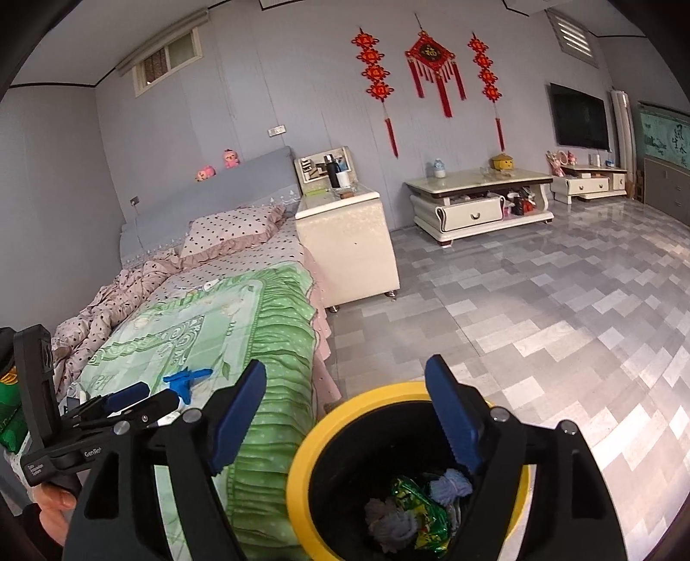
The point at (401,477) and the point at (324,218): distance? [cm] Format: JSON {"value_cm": 118.7}
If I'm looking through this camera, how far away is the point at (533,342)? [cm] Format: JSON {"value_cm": 92.7}
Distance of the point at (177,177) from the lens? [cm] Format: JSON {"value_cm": 206.4}
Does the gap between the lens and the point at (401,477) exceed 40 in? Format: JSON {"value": false}
